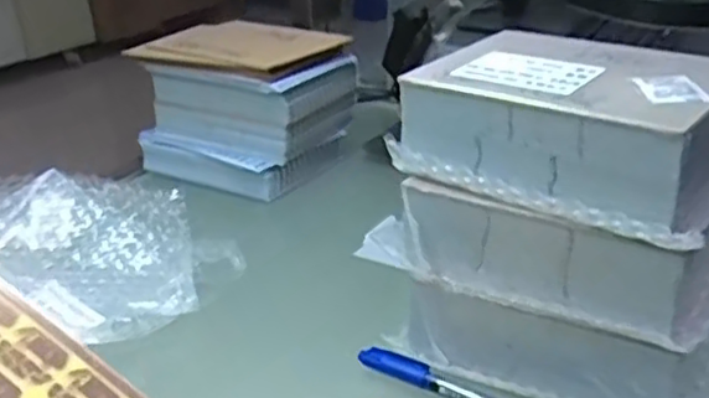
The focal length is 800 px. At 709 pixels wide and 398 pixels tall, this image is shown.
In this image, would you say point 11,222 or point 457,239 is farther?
point 11,222

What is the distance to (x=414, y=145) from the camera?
435 mm

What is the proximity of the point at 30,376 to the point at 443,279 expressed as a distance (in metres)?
0.259

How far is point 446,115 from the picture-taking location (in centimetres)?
42.0

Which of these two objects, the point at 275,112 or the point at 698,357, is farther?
the point at 275,112

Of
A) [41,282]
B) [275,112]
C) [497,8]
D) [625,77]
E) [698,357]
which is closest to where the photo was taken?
[625,77]

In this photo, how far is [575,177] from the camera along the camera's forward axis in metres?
0.386

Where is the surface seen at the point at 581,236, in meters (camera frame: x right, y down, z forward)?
(0.113, 0.018, 0.395)

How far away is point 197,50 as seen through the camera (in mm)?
697

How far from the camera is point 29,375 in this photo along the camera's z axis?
23.0 centimetres

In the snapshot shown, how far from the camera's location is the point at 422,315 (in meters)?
0.467

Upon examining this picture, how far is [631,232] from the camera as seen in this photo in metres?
0.362

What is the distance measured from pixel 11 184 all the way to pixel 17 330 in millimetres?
390

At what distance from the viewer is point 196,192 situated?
0.734m

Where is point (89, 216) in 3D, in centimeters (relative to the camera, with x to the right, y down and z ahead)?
(-19.1, 1.3, 58.4)

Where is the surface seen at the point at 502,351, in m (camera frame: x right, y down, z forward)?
(0.083, 0.085, 0.446)

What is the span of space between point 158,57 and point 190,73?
0.107 feet

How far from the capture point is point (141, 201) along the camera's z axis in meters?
0.611

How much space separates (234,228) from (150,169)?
103mm

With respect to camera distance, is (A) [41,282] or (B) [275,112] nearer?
(A) [41,282]

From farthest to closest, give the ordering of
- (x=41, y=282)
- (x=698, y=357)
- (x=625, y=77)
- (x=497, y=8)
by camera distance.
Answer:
(x=497, y=8)
(x=41, y=282)
(x=698, y=357)
(x=625, y=77)

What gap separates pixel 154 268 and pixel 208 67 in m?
0.205

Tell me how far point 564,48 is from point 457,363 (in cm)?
19.5
